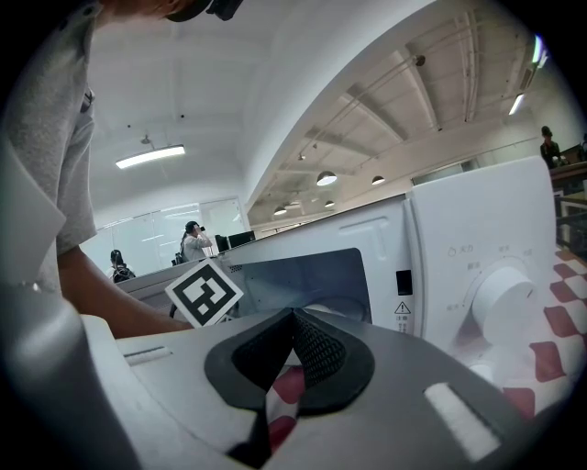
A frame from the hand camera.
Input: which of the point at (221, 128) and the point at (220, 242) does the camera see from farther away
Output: the point at (221, 128)
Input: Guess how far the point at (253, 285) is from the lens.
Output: 0.37 m
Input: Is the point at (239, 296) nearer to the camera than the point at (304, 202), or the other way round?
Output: the point at (239, 296)
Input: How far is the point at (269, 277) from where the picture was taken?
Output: 0.41 m
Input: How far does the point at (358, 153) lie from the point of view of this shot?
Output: 4.08 m
